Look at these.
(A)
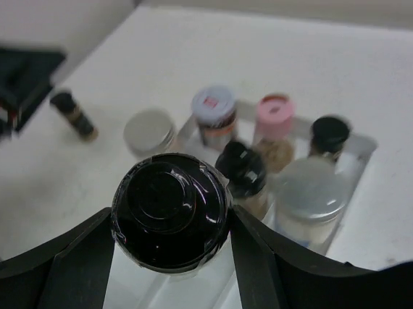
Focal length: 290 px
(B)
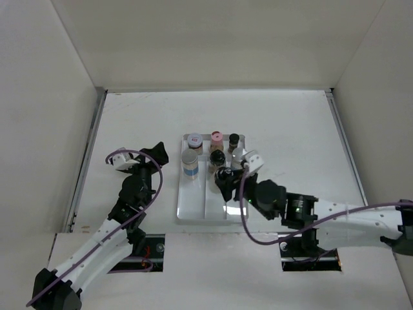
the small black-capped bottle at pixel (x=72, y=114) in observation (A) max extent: 107 millimeters.
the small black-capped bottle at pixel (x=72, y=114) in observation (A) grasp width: 32 millimeters.
